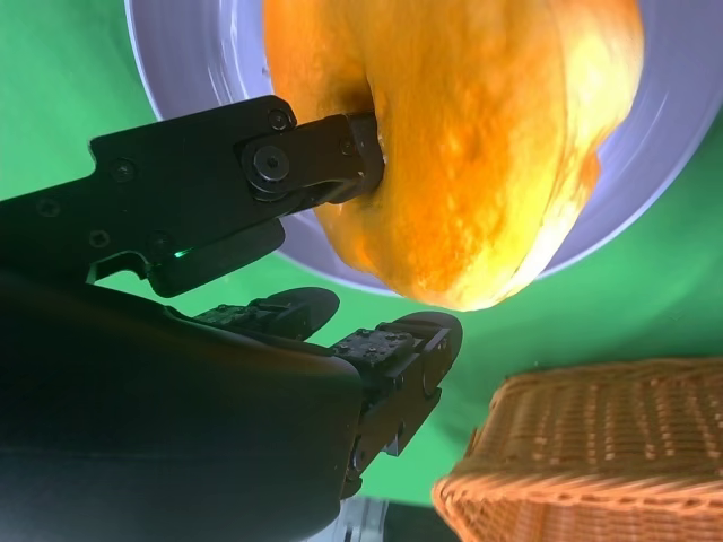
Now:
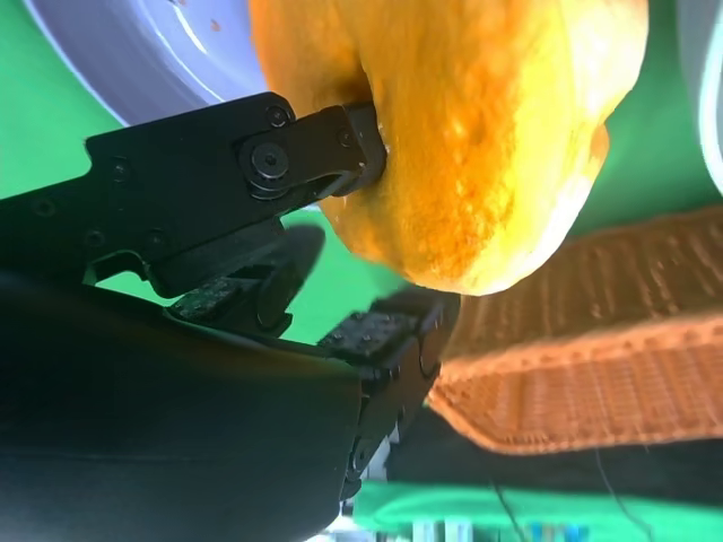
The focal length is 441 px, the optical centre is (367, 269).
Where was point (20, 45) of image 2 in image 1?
[121, 95]
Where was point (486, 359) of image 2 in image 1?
[519, 484]
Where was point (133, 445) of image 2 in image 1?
on the gripper
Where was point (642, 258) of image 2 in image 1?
[705, 400]
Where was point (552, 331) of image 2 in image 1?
[599, 467]
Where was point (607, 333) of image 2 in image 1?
[666, 485]
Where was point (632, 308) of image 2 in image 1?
[696, 460]
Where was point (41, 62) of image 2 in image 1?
[134, 111]
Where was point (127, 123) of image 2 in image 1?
hidden
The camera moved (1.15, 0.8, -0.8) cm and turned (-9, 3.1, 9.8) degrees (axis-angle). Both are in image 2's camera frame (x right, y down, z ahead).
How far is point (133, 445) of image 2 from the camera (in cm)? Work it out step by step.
Match in image 1: it moves with the camera, so can't triangulate
Estimated depth ≈ 5.1 cm
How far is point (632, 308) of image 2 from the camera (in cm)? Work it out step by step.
Match in image 1: (696, 460)
Lens distortion: small
Corrected for the turn = (696, 460) rotated by (9, -3.1, -9.8) degrees = (667, 326)
Parallax in x = 667 - 632 = 35 px
Pixels from centre = 667 - 367 = 300 px
Depth = (focal length * move right - pixels from centre * move ahead) / parallax = (441 * 1.15 - 300 * (-0.8)) / 35 = (507.15 - (-240)) / 35 = 747.15 / 35 = 21.3 cm
